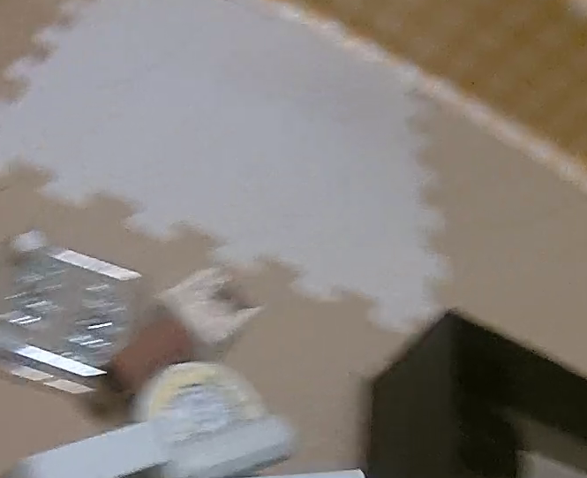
How far is the surface at column 218, row 158 from me, looking through this camera in cm? 39.0
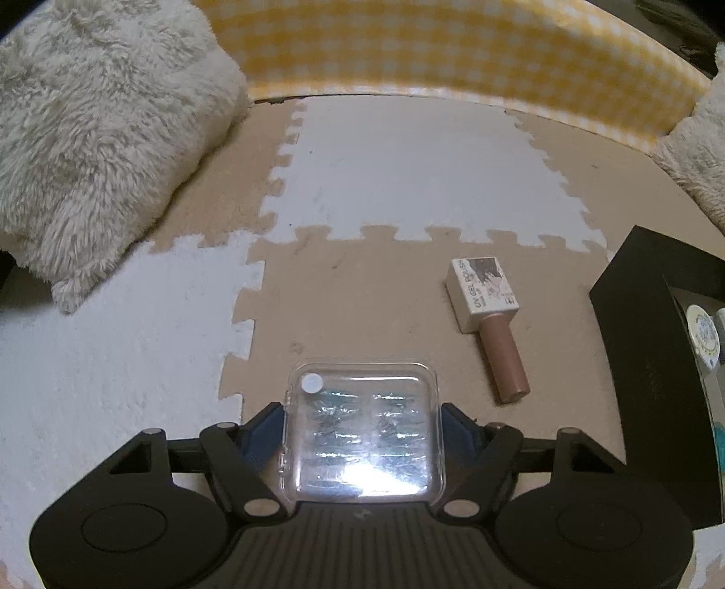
How far is the surface at column 412, row 240 from me, looking through this camera in cm? 22.6
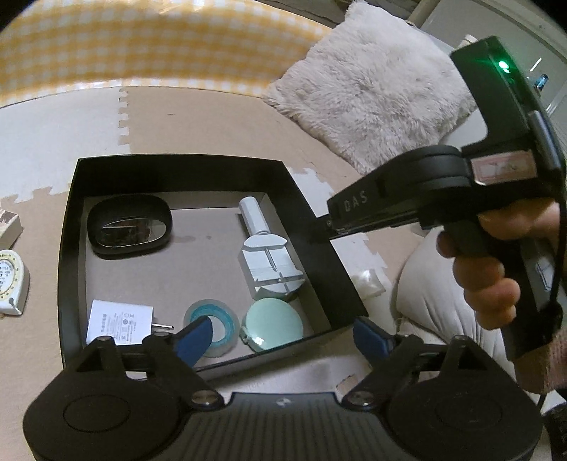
How far is the surface at column 259, row 85 from me, looking through this camera in cm? 51.2
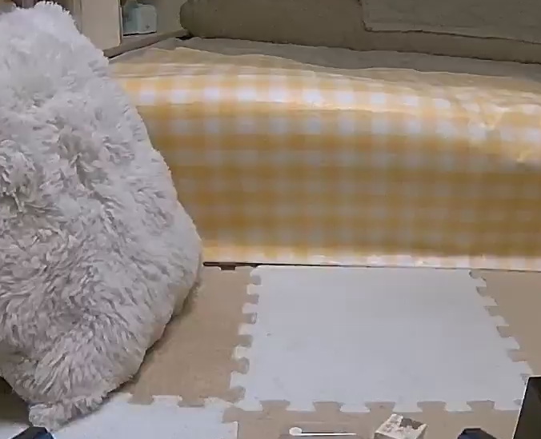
How far is the surface at column 157, row 225 from me, looking through this camera in cm? 59.6
